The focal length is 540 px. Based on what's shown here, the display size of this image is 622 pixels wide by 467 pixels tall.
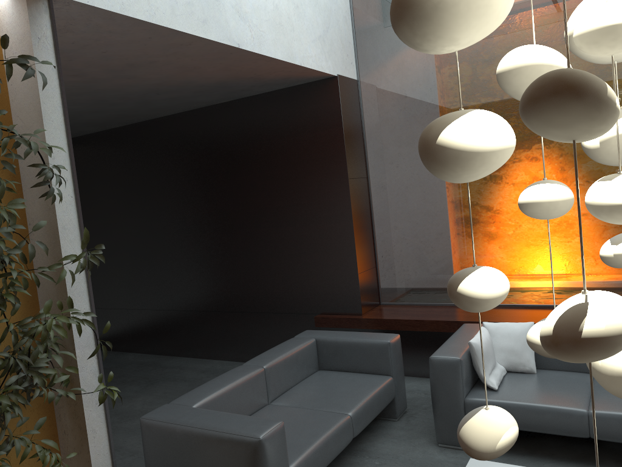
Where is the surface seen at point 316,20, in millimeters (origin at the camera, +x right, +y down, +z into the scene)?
(48, -1977, 5002)

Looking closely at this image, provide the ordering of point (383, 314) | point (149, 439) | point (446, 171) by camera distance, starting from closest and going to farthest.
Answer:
point (446, 171), point (149, 439), point (383, 314)

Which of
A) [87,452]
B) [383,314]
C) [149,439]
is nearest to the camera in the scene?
[87,452]

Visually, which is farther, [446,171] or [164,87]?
[164,87]

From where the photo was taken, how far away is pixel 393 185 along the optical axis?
564 cm

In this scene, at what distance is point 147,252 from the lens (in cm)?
693

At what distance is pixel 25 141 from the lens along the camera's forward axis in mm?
2329

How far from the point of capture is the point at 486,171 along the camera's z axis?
666 millimetres

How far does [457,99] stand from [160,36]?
2.93 metres

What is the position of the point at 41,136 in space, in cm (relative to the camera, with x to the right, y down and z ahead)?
(-132, -47, 263)

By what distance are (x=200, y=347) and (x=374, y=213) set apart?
9.08ft

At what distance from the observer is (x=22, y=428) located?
106 inches

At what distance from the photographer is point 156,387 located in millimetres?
5791

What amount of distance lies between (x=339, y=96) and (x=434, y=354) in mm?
2720

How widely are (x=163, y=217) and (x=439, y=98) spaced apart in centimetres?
360

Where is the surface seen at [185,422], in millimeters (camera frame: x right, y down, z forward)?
(-714, 1073, 3066)

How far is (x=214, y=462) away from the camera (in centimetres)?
291

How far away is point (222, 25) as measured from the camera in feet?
12.5

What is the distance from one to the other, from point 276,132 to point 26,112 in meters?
3.26

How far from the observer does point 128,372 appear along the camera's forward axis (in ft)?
21.1

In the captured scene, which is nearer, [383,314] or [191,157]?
[383,314]

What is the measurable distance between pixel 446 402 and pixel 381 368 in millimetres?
684
